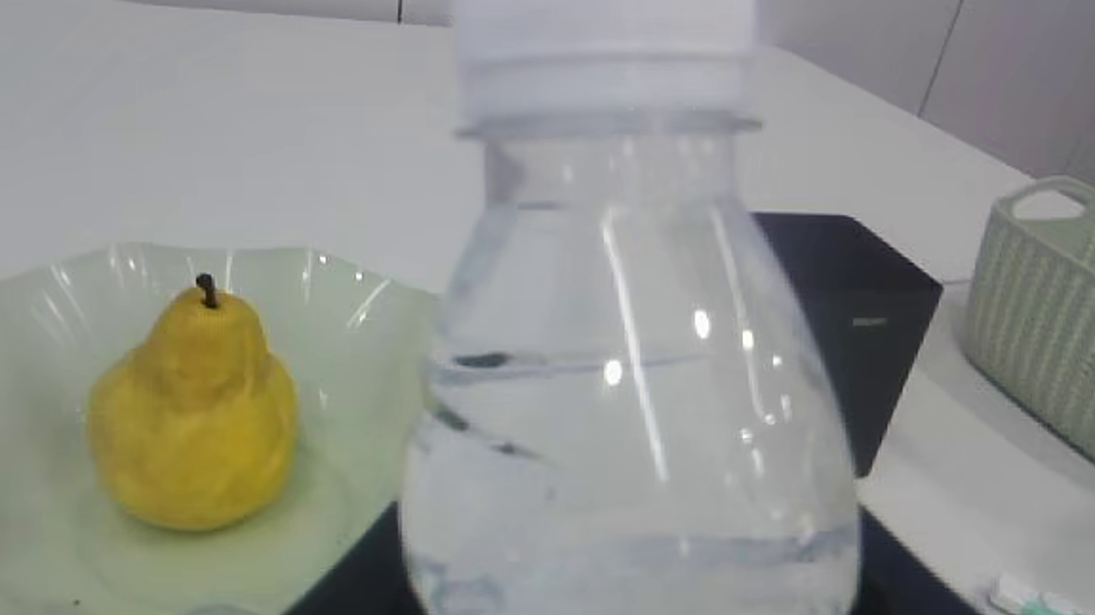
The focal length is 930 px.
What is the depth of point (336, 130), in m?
0.693
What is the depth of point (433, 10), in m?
0.986
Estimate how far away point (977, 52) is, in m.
1.310
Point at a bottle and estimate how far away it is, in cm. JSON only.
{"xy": [633, 518], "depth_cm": 9.0}
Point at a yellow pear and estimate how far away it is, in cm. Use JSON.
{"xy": [193, 416], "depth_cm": 30.4}
